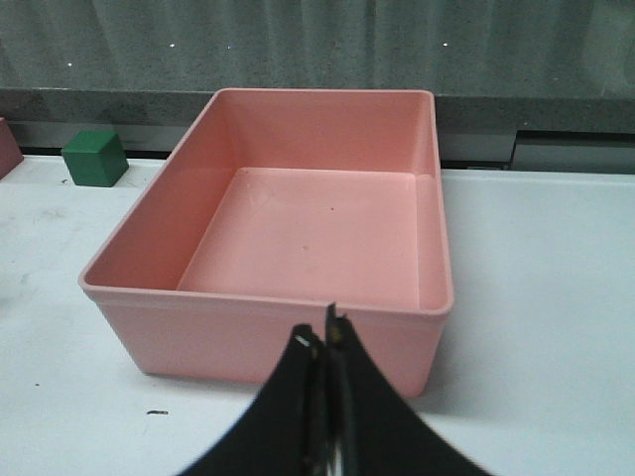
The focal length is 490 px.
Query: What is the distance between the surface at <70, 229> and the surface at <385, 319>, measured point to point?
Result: 15.5 inches.
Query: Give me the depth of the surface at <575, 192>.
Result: 21.2 inches.
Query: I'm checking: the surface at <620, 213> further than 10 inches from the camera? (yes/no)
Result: Yes.
